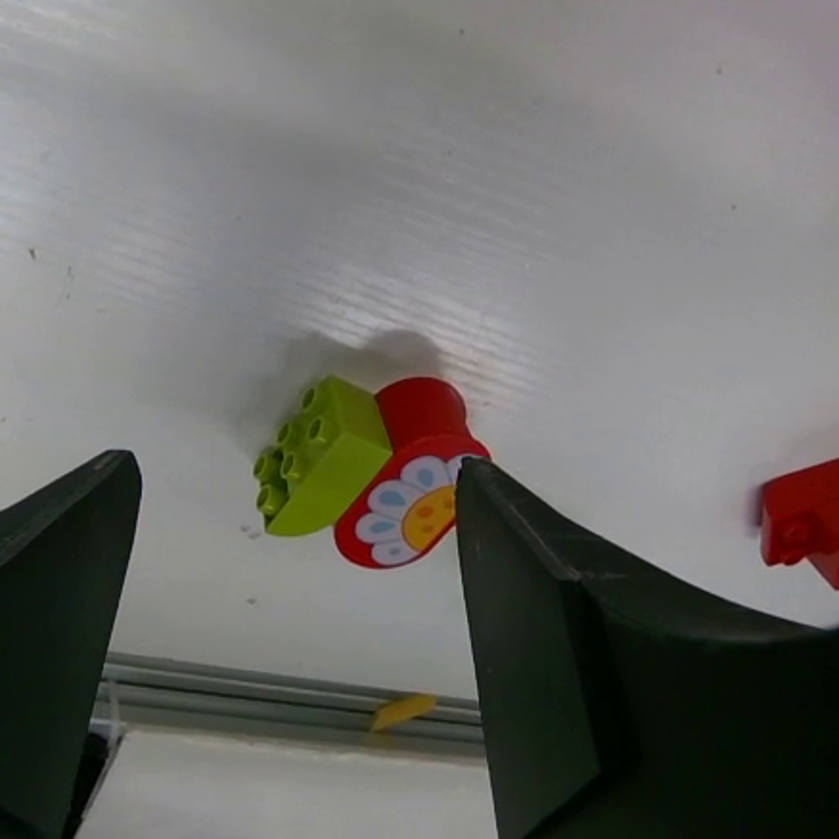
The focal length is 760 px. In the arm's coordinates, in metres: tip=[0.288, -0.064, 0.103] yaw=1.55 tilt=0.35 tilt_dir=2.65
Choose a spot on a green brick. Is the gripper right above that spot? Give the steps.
Green brick: pixel (324, 456)
Going straight down, the gripper lands at: (250, 274)
Gap right in the image ≈ 0.018 m
Gap up in the image ≈ -0.050 m
Image right, in the arm's axes = (cos(yaw), sin(yaw)) = (cos(1.55), sin(1.55)) = (0.021, 1.000)
Image up, in the arm's axes = (-sin(yaw), cos(yaw)) = (-1.000, 0.021)
Move = gap right × image right + gap up × image up = 0.018 × (0.021, 1.000) + (-0.050) × (-1.000, 0.021) = (0.050, 0.017) m
Target = tip + move = (0.288, -0.064) + (0.050, 0.017) = (0.338, -0.047) m
Length of the move = √(0.050² + 0.017²) = 0.053 m
Lined up (within 0.02 m)? 0.053 ≥ 0.02, so no
